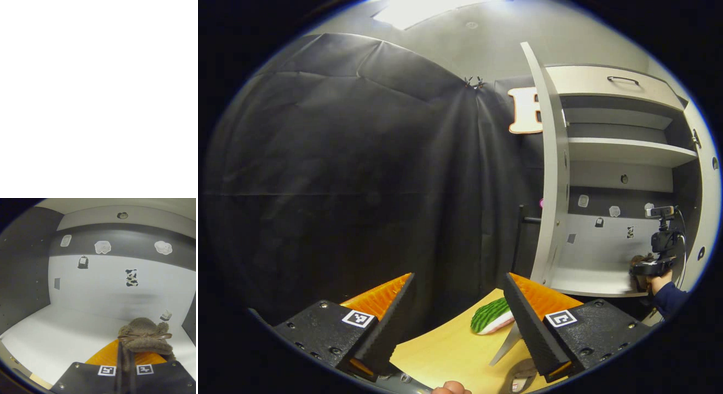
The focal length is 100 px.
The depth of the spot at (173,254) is 17.6 cm.
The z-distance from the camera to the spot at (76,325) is 26.4 cm.
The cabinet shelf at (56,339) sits 20.4 cm from the camera.
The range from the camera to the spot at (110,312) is 29.6 cm.
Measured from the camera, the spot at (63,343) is 19.6 cm away.
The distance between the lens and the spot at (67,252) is 27.9 cm.
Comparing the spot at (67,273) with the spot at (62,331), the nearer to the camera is the spot at (62,331).
